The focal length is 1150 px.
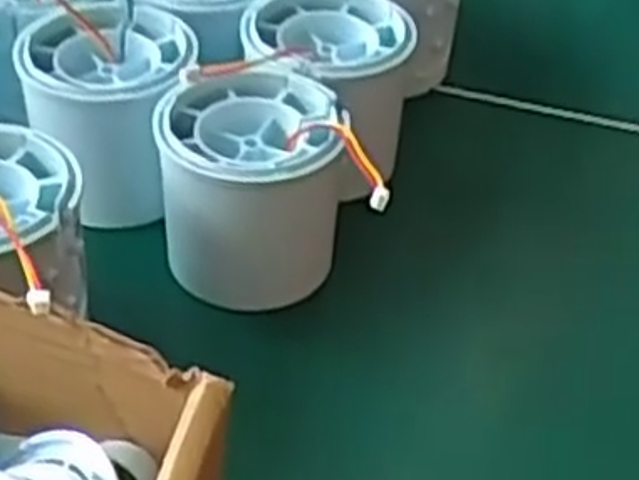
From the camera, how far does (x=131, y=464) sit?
0.26 metres

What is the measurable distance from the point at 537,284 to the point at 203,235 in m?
0.16

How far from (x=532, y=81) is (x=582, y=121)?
29.1 centimetres

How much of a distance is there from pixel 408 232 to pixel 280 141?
10.2 centimetres

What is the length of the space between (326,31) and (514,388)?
15.9cm

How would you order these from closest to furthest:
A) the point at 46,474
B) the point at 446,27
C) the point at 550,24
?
the point at 46,474 < the point at 446,27 < the point at 550,24

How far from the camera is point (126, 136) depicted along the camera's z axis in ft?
1.15

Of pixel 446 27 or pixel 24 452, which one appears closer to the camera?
pixel 24 452

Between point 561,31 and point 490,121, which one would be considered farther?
point 561,31

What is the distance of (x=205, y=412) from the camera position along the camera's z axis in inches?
8.61

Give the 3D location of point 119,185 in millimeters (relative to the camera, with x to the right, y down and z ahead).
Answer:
(-62, -17, 358)

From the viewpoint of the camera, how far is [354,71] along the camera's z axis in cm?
35.2

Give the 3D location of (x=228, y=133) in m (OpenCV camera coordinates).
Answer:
(-0.027, -0.031, 0.337)

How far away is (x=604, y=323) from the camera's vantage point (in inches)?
17.34

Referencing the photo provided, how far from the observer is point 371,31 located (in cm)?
37.7

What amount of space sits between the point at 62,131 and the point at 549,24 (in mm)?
405

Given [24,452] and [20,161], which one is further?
[20,161]

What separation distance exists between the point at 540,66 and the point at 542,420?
314 mm

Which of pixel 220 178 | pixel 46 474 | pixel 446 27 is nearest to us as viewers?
pixel 46 474

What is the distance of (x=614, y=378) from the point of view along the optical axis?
44.2cm

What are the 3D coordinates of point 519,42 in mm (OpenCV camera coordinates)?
(118, -117, 688)

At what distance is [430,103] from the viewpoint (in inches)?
17.06

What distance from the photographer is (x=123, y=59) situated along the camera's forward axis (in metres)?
0.36
